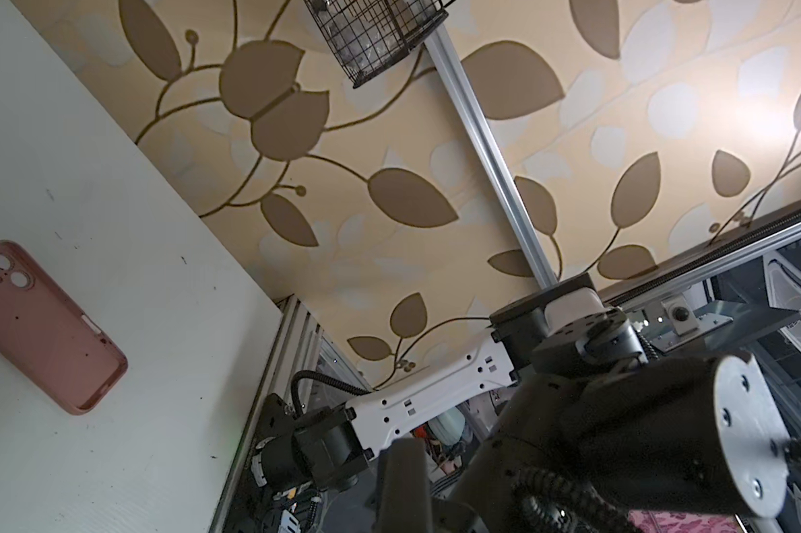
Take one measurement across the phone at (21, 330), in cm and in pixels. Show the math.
Real span ~ 7.4 cm
Edge pixels: (1, 353), (60, 288)
Apparent span = sqrt((60 - 1)**2 + (353 - 288)**2) = 88 px
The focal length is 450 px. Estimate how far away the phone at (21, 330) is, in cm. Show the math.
Distance from the camera = focal length * real span / apparent span = 450 * 7.4 / 88 = 37.8 cm
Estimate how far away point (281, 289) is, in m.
0.812
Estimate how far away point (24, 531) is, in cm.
33.5
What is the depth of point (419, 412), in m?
0.508
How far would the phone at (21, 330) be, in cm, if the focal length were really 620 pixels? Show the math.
Distance from the camera = focal length * real span / apparent span = 620 * 7.4 / 88 = 52.1 cm
